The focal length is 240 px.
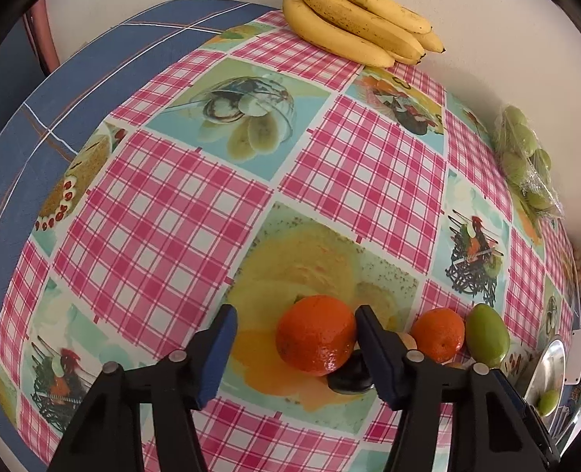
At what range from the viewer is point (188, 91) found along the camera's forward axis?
16.9 centimetres

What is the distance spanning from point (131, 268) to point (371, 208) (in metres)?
0.161

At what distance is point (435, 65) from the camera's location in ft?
0.826

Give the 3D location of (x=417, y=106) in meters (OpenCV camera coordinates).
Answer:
(0.146, -0.153, 0.221)

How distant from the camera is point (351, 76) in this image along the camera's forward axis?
0.213m

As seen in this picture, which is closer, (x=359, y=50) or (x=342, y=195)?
(x=342, y=195)

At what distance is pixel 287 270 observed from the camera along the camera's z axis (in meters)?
0.137

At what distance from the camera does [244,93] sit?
0.176m

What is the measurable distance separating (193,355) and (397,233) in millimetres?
147

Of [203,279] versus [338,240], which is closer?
[203,279]

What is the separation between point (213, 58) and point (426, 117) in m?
0.237

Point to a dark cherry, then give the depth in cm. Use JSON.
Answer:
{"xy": [349, 375], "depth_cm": 10.4}

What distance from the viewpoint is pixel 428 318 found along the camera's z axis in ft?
0.404

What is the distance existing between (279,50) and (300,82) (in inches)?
2.81

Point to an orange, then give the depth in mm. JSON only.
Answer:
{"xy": [317, 335], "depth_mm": 95}

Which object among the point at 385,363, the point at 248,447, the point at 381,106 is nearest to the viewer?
the point at 385,363

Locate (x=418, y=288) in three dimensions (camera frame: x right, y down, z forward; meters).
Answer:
(0.090, 0.036, 0.149)

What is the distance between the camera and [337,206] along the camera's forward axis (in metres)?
0.156

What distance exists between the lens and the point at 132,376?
0.179 feet
